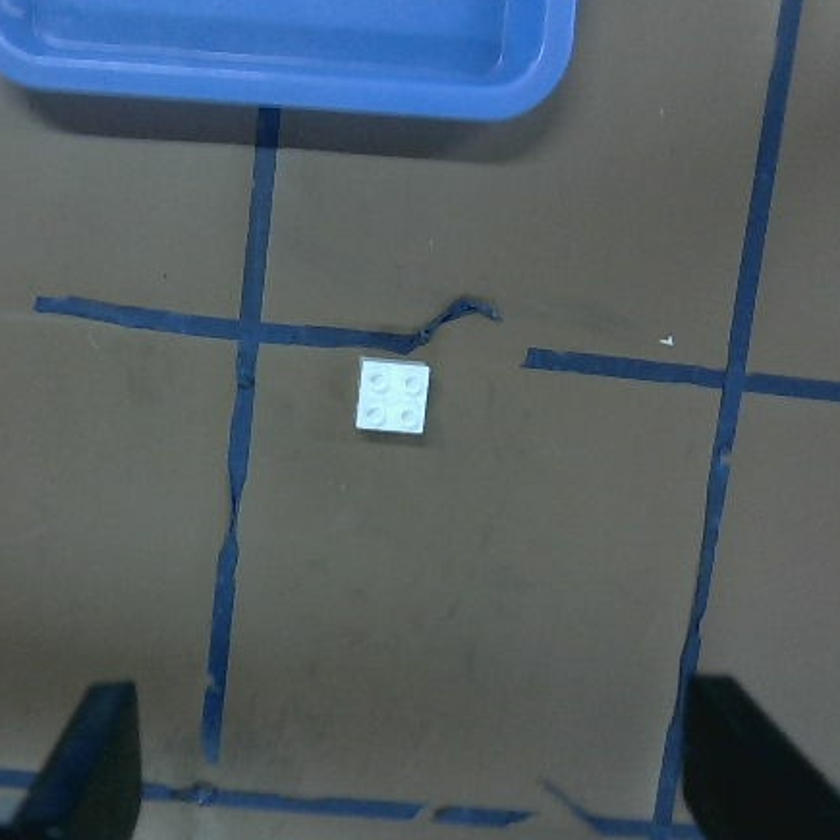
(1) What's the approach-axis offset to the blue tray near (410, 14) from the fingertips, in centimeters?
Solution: About 27.5 centimeters.
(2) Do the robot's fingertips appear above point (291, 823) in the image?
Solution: Yes.
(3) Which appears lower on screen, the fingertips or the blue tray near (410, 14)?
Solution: The fingertips.
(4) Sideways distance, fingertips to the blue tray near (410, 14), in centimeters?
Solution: 2.0 centimeters to the right.
